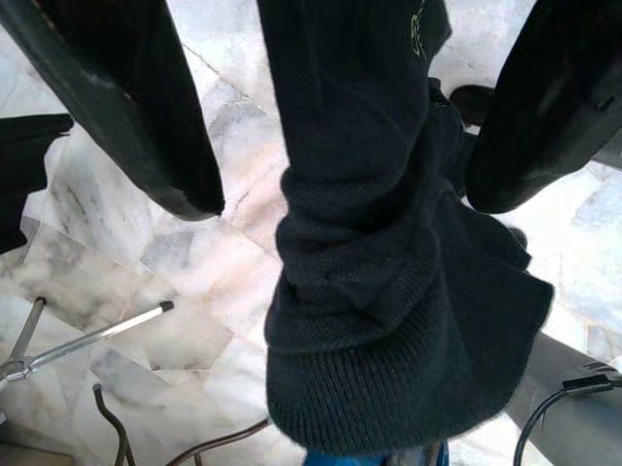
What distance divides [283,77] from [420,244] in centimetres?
4.3

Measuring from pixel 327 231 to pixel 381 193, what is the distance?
0.013 metres

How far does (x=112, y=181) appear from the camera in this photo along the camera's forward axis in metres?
0.894

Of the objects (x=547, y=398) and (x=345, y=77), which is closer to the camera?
(x=345, y=77)

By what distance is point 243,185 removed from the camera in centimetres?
84.9

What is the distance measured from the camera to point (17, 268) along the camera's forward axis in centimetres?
96.4

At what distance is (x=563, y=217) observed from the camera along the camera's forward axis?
74.4cm

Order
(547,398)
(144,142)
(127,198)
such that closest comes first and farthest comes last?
(144,142), (547,398), (127,198)

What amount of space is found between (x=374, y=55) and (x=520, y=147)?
0.035 m

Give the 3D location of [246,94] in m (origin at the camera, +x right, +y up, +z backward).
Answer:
(-0.133, 0.266, -0.796)

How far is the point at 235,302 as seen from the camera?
0.924 m

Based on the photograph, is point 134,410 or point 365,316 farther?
point 134,410

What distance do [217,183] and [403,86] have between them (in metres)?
0.050

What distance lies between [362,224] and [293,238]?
15mm

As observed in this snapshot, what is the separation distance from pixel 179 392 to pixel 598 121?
1099 millimetres

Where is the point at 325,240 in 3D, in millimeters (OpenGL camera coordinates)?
(3, -3, -77)

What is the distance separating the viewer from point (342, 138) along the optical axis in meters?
0.075

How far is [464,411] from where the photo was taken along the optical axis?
9.5 centimetres

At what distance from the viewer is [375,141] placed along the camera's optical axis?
7.5 cm

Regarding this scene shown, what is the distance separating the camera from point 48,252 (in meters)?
0.951

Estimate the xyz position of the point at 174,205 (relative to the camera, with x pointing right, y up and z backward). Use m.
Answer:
(-0.030, 0.004, -0.085)

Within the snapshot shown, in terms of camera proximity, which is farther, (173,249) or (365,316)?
(173,249)

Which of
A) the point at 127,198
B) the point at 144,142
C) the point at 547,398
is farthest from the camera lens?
the point at 127,198
